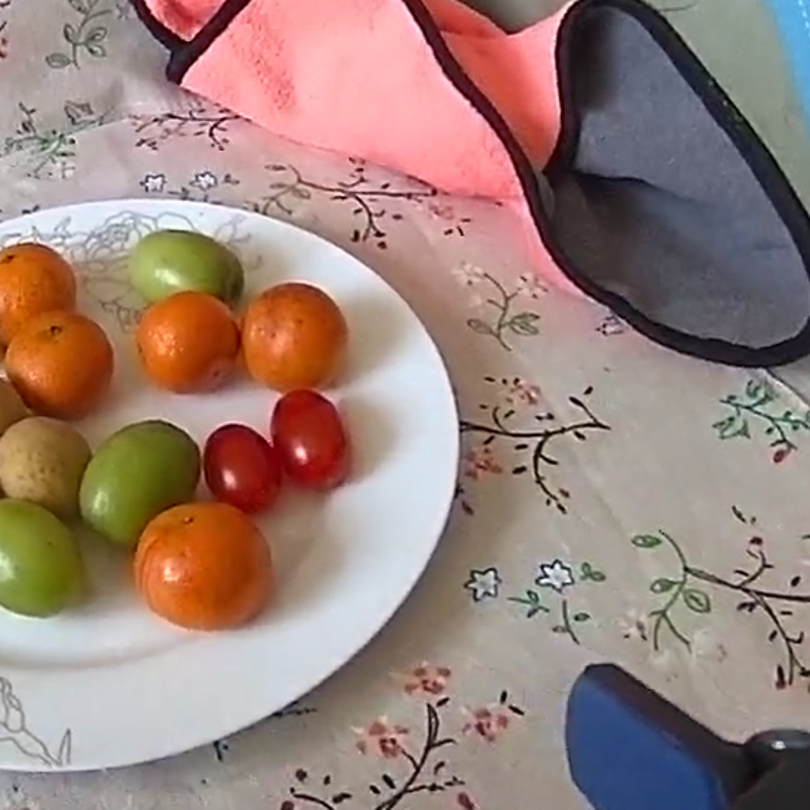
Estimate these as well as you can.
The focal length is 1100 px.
[request] Calculate the distance from the lone orange at (202, 564) to the white plate at (384, 520). In inches, please. Round it.
[reply] 2 inches
[request] how wide is the lone orange at (202, 564), more than 2 inches? True or false?
[reply] false
